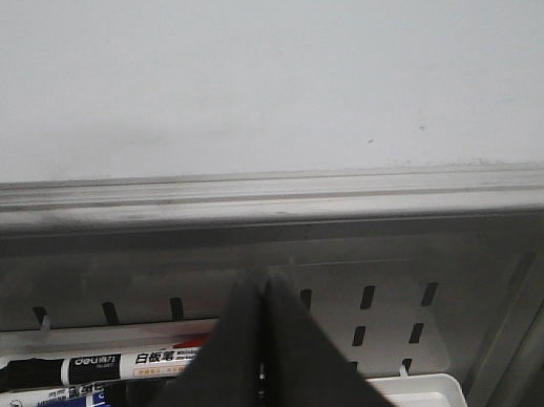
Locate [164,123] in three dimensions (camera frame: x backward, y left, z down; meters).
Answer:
(-0.214, 0.045, -0.034)

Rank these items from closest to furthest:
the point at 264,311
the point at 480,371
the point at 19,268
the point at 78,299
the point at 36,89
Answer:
the point at 264,311 < the point at 36,89 < the point at 19,268 < the point at 78,299 < the point at 480,371

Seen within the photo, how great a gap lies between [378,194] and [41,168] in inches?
5.53

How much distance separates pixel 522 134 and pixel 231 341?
0.19 metres

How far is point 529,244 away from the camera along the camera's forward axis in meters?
0.30

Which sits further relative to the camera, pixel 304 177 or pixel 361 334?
pixel 361 334

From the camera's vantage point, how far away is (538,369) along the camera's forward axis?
0.39 metres

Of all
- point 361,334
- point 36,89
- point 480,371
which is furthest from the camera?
point 480,371

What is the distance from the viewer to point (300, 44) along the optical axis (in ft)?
0.72

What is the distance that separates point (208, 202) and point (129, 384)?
140 millimetres

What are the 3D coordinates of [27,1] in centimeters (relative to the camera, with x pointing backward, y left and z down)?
(-20.9, 10.1, -8.4)

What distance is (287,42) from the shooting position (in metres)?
0.22

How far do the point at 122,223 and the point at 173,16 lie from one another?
0.09 m

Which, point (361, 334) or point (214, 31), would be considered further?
point (361, 334)

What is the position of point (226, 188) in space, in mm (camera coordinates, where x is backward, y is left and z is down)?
(-217, 19, -6)

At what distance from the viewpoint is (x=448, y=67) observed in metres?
0.23

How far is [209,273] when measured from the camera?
0.30 metres

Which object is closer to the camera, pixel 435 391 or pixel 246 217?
pixel 246 217

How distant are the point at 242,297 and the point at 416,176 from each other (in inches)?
5.53

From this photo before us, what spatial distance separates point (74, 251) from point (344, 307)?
0.18 metres

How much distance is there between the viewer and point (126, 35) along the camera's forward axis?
0.21 meters

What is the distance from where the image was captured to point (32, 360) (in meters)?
0.30

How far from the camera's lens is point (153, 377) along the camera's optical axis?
0.994ft
